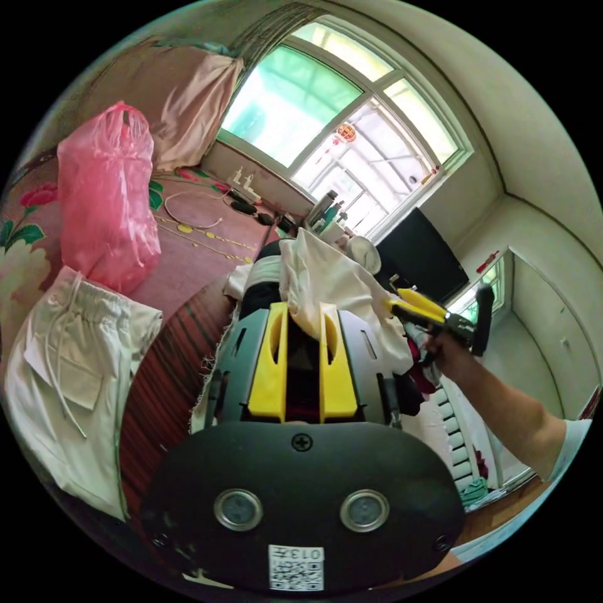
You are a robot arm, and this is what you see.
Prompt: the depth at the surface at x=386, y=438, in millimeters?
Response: approx. 45 millimeters

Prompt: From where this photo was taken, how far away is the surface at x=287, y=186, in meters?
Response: approx. 1.554 meters

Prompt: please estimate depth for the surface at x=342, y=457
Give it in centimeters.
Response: approx. 4.1 centimeters

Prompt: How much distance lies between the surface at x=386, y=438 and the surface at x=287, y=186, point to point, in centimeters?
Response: approx. 198.1 centimeters

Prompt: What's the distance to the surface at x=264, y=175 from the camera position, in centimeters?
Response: approx. 145.3 centimeters

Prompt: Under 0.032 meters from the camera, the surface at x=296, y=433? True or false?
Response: false

